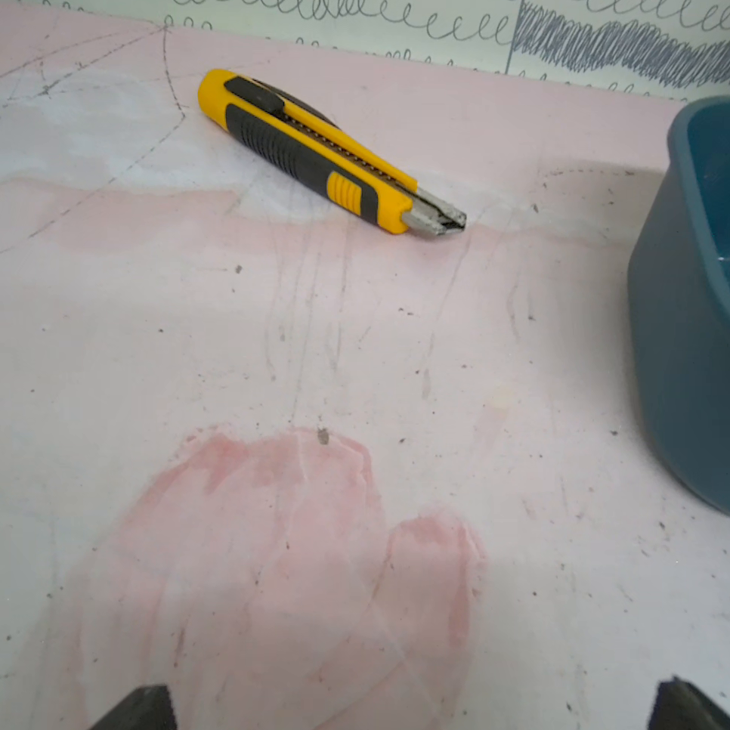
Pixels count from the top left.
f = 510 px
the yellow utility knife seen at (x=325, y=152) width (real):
3 cm
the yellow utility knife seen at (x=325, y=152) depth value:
23 cm
